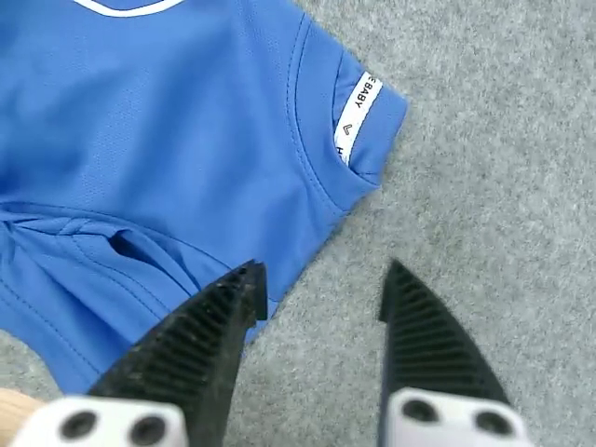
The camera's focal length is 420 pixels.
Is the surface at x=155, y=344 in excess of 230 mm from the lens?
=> no
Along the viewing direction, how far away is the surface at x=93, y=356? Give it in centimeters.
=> 19.7 cm
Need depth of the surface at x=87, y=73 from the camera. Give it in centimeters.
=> 19.3 cm
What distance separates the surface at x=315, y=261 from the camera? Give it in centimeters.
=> 23.5 cm
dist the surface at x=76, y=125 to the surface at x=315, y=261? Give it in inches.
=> 5.3 in
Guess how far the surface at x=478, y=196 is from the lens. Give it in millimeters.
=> 257 mm
